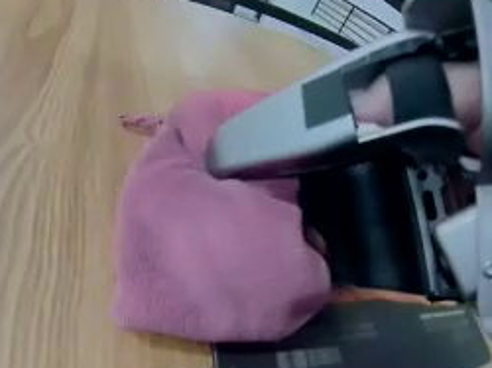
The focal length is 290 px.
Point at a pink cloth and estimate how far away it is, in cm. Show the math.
Location: (215, 258)
Edges: (117, 216), (300, 216)
Size in pixels = 300 - 117 = 183 px
True size: about 7.6 cm
Distance from the camera = focal length * true size / size in pixels = 290 * 7.6 / 183 = 12.0 cm
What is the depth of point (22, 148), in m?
0.141
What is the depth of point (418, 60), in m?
0.079
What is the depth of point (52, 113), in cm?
16.5
